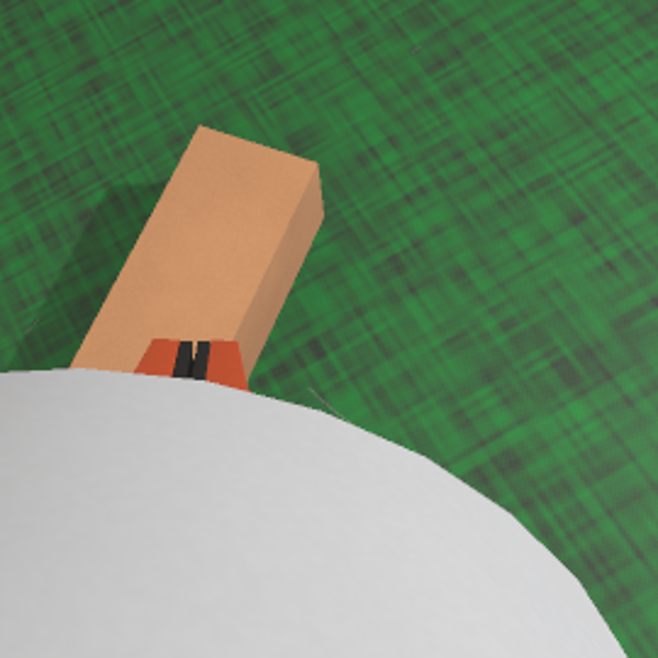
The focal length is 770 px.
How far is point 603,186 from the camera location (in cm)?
23.4

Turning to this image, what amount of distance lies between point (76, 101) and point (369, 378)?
0.457 ft

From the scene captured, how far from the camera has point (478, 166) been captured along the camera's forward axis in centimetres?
23.8

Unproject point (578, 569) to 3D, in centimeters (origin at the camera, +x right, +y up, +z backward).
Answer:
(6.1, -5.9, -19.9)

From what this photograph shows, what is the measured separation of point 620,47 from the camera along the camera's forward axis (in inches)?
9.83

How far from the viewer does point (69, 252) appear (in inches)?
9.29

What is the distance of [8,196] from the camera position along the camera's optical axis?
244 millimetres

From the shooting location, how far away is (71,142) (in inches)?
9.83

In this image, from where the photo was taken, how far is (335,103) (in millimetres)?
249

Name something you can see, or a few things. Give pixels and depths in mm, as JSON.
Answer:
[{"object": "block", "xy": [210, 254], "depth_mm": 199}]

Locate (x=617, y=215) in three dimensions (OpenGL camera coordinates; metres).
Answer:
(0.082, 0.033, -0.231)

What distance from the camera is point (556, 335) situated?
22.0 cm
